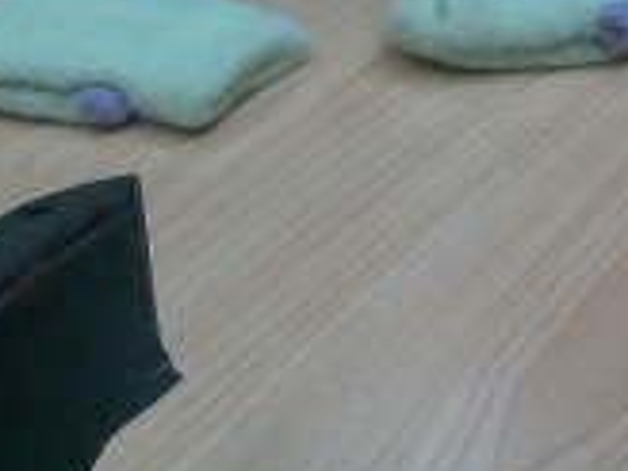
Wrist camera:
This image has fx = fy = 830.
The real-world distance between the spot at (553, 373) and the spot at (1, 465) is approximately 118 mm.
From where the picture was taken, the spot at (553, 373) is about 166 mm away.
Relative to the camera, the spot at (557, 266) sits at a depth of 190 mm.
